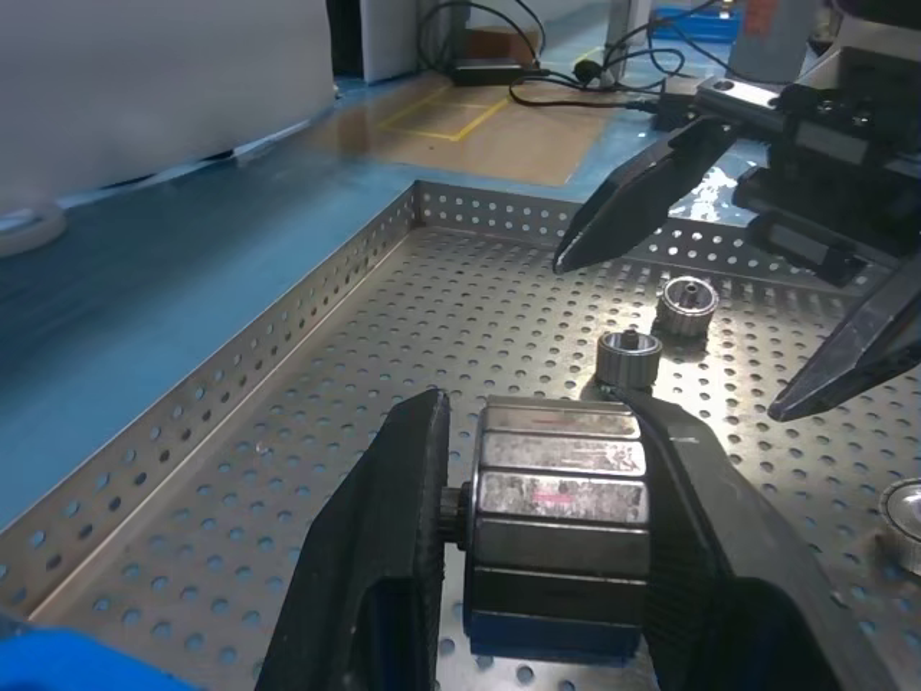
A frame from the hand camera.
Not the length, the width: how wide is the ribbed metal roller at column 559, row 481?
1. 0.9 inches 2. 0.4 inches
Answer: 1
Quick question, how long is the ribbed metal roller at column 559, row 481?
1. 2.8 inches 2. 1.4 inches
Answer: 2
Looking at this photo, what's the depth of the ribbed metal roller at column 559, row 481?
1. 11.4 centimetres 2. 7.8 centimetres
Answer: 2
